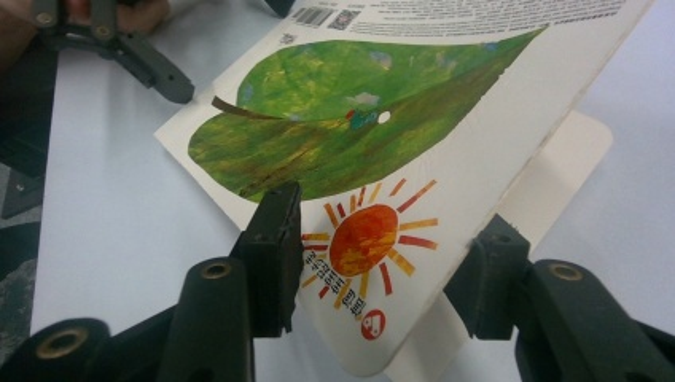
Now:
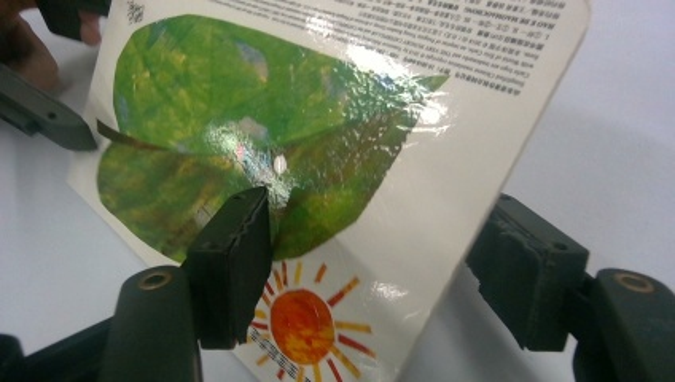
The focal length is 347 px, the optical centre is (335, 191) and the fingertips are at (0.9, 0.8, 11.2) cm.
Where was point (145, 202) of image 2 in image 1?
[239, 156]
